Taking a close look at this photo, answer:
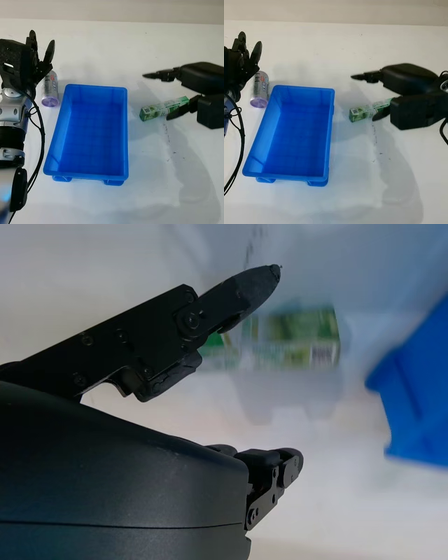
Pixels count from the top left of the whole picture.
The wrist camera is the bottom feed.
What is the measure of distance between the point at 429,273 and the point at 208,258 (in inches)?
6.22

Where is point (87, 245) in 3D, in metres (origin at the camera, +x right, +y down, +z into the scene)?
(-0.111, -0.115, 0.214)

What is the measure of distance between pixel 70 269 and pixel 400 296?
10.45 inches

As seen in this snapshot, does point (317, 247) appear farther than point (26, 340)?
No

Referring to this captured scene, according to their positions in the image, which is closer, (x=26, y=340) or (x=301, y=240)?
(x=301, y=240)

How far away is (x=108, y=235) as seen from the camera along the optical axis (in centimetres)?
20.7

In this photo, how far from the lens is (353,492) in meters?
0.371

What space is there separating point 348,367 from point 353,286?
0.070 meters

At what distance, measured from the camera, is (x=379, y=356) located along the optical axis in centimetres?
23.7

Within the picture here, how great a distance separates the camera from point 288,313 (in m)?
0.224

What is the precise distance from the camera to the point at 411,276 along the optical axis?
0.194 m

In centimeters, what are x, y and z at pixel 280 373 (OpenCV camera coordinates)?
(4.7, -1.8, 25.7)

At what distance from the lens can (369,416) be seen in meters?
0.281

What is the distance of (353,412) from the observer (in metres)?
0.280

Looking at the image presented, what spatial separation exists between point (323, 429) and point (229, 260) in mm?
198

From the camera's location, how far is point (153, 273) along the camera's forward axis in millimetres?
220

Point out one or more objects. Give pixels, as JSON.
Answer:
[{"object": "green box", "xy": [294, 338]}]
